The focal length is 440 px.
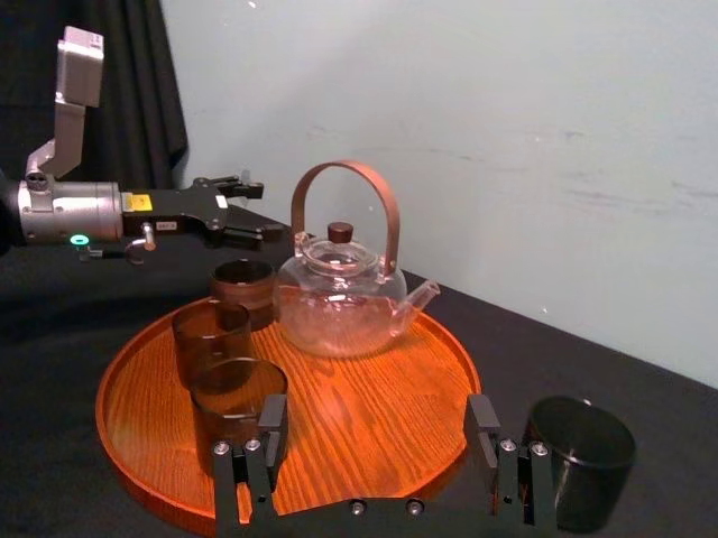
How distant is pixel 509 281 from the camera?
589 millimetres

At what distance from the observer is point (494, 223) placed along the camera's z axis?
0.58 m

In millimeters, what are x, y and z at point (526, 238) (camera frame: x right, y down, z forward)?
(209, -48, 558)

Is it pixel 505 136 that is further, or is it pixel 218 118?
pixel 218 118

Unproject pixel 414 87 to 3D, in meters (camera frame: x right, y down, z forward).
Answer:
(0.073, -0.260, 0.607)

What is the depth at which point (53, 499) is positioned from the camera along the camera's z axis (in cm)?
29.0

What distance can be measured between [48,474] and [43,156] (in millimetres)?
250

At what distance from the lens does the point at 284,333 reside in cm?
46.1

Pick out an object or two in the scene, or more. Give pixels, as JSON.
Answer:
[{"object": "glass", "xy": [582, 460]}]

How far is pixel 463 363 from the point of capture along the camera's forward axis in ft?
1.44

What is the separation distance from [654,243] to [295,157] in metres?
0.59

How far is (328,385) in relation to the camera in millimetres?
411

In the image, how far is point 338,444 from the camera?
344mm

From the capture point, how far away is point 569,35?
1.519 ft

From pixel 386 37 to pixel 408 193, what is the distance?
218mm

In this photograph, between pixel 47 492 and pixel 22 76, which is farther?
pixel 22 76

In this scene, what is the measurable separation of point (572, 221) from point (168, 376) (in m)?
0.47

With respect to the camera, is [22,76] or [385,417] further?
[22,76]
